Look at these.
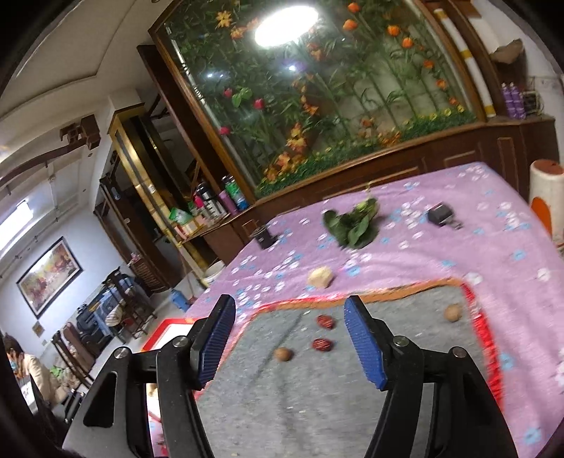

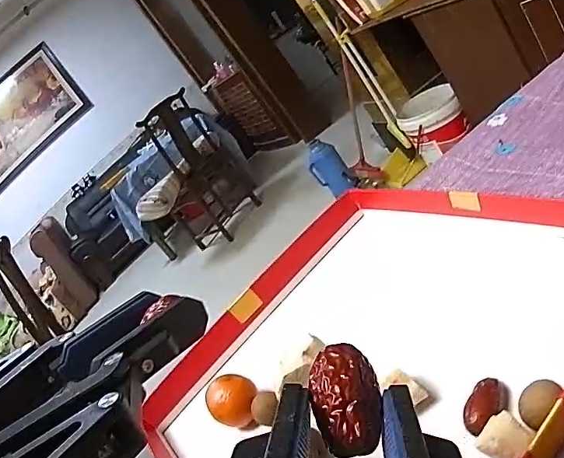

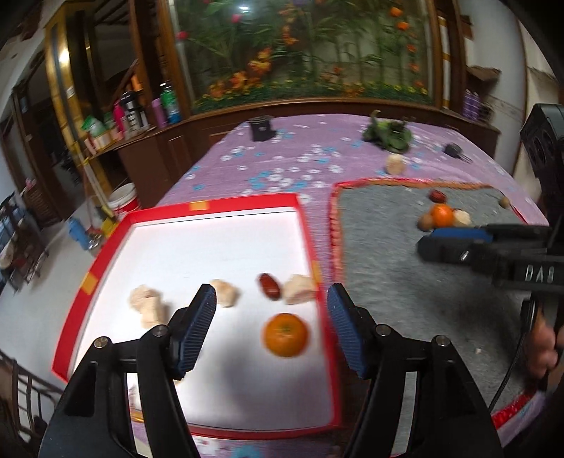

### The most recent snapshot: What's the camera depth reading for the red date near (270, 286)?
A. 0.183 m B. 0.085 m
A

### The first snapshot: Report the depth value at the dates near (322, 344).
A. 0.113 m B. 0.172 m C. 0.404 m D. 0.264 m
D

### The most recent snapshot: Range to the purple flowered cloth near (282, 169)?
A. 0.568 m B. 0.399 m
B

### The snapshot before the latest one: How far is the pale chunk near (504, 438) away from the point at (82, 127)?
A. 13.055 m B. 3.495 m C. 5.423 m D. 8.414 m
C

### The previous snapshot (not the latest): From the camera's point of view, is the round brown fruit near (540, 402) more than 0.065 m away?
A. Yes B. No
A

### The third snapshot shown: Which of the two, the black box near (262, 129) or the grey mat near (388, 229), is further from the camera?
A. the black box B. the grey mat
A

